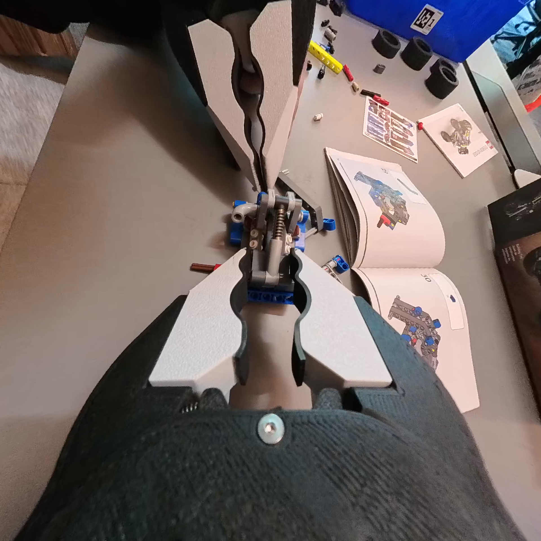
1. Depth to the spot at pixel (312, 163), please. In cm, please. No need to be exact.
23cm
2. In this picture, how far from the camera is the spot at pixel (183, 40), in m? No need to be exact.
0.14m
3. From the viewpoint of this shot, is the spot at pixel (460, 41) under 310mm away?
no
